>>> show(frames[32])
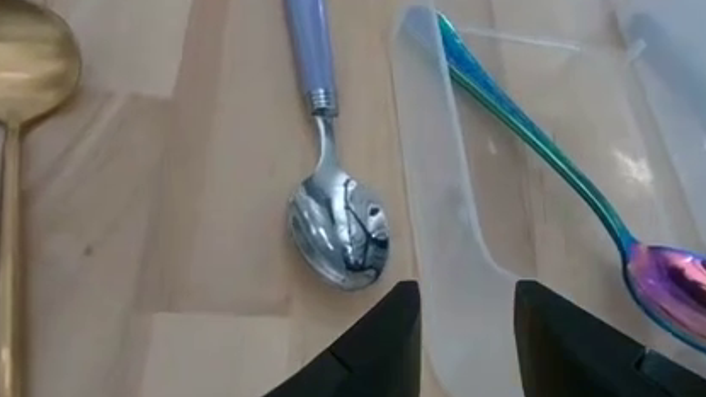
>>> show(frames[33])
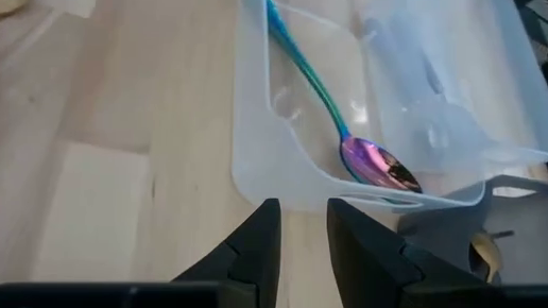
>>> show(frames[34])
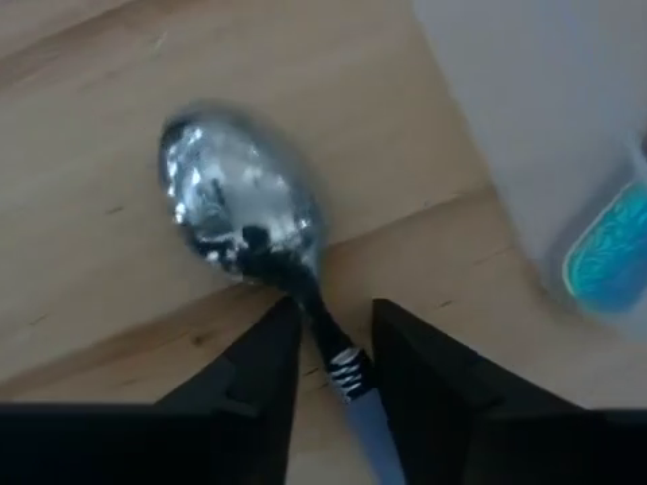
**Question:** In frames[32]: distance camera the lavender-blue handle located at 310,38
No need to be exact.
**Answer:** Approximately 233 millimeters.

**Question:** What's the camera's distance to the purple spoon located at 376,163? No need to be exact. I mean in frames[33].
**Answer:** I'd estimate 230 millimeters.

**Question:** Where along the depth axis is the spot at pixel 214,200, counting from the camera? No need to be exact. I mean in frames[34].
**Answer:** Roughly 85 millimeters from the viewpoint.

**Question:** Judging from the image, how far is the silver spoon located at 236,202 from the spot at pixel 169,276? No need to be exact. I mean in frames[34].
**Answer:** Roughly 29 millimeters in a straight line.

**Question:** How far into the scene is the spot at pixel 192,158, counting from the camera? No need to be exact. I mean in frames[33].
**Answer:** About 208 millimeters.

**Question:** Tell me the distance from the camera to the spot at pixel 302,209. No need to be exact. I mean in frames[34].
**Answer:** The spot at pixel 302,209 sits about 88 millimeters away.

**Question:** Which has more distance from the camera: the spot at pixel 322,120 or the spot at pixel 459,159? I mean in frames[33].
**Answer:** The spot at pixel 459,159, I'd say.

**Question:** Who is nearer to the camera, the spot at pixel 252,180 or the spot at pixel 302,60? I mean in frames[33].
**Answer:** The spot at pixel 252,180, it seems.

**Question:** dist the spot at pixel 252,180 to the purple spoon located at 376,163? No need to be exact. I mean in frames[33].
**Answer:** About 83 millimeters apart.

